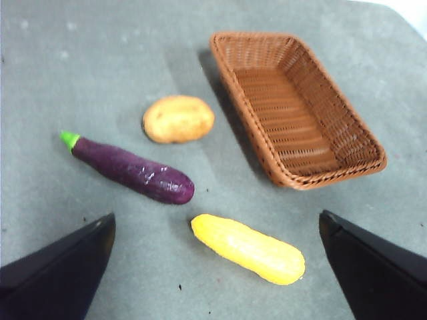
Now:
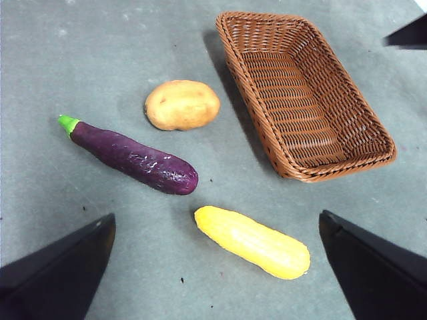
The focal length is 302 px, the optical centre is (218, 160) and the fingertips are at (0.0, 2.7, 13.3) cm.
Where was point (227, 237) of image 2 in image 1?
[223, 244]
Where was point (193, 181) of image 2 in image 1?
[190, 190]
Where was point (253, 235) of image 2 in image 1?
[249, 242]
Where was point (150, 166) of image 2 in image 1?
[147, 177]
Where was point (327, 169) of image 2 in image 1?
[319, 176]
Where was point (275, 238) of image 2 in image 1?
[270, 244]
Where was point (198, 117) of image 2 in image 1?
[193, 130]
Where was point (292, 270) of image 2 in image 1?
[287, 275]
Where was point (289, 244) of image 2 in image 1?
[284, 250]
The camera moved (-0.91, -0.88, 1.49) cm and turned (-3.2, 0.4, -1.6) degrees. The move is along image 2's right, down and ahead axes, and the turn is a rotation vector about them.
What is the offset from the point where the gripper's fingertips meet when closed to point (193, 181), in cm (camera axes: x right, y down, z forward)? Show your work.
Match in image 1: (190, 190)
Lens distortion: small
With the camera's turn undone = (190, 190) rotated by (3.2, -0.4, 1.6) degrees = (187, 172)
Parallax in y = 172 − 181 = -9 px, too small to triangulate
Depth by eye ≈ 33.7 cm
Right of the camera = (x − centre x) × depth ÷ focal length = (193 − 218) × 33.7 ÷ 302 = -2.8 cm
Down from the camera = (y − centre y) × depth ÷ focal length = (181 − 160) × 33.7 ÷ 302 = 2.3 cm
Offset = (right, down, depth) − fingertips = (-2.8, 2.3, 33.7) − (0.0, 2.7, 13.3) = (-2.8, -0.4, 20.4) cm
Between the fingers? no
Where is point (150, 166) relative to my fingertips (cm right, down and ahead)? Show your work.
Match in image 1: (147, 177)
Lens distortion: small
With the camera's turn undone = (147, 177) rotated by (3.2, -0.4, 1.6) degrees = (145, 158)
Parallax in y = 158 − 166 = -8 px, too small to triangulate
Depth by eye ≈ 32.3 cm
Right of the camera = (x − centre x) × depth ÷ focal length = (150 − 218) × 32.3 ÷ 302 = -7.3 cm
Down from the camera = (y − centre y) × depth ÷ focal length = (166 − 160) × 32.3 ÷ 302 = 0.6 cm
Offset = (right, down, depth) − fingertips = (-7.3, 0.6, 32.3) − (0.0, 2.7, 13.3) = (-7.3, -2.1, 19.0) cm
Between the fingers? no
